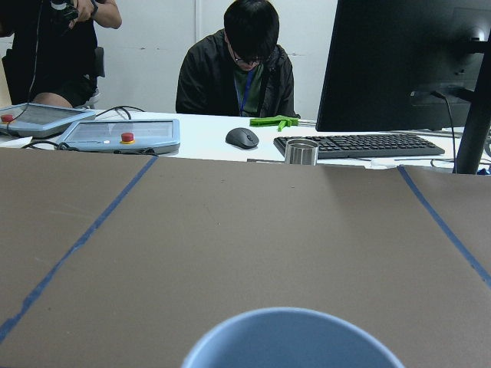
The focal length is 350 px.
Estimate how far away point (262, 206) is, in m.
0.450
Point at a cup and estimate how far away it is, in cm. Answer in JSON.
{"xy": [301, 151], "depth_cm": 60.5}
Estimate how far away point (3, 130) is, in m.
0.938
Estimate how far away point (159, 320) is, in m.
0.276
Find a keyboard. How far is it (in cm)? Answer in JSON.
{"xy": [370, 145], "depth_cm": 95.5}
